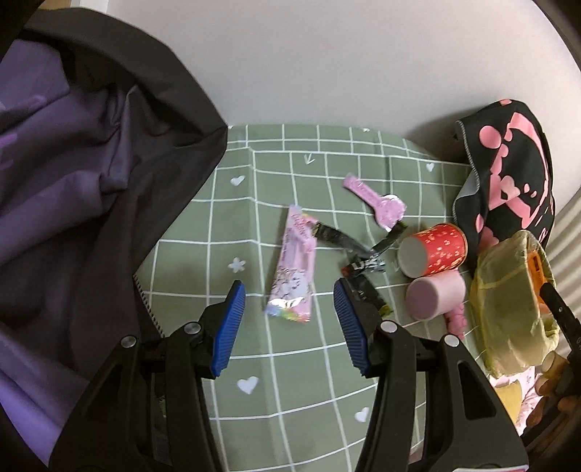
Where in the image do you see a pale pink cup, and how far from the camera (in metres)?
[434, 298], 0.188 metres

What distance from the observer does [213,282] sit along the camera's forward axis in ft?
0.57

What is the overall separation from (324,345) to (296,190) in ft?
0.57

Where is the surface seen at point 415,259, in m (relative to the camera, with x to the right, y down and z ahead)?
(0.147, 0.031, 0.225)

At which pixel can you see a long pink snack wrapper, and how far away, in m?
(294, 267), 0.197 m

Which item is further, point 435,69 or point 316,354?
point 435,69

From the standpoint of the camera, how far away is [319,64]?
0.685 feet

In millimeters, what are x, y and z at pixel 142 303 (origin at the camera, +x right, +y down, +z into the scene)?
(-113, 55, 141)

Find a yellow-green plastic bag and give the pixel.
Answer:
(508,308)

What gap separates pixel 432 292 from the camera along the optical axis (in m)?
0.19

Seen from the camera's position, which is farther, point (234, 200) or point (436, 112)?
point (436, 112)

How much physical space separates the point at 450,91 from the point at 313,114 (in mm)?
230

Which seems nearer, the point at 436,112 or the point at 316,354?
the point at 316,354

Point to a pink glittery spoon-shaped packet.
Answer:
(378, 202)

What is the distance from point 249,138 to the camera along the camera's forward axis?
0.28m

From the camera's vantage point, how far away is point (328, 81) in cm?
22.9

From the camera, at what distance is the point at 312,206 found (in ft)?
0.84

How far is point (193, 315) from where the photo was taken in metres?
0.15

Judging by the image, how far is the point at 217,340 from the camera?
7.2cm

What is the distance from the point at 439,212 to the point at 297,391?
307mm

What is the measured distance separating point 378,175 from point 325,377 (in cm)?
25.6

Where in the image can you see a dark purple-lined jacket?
[83,181]
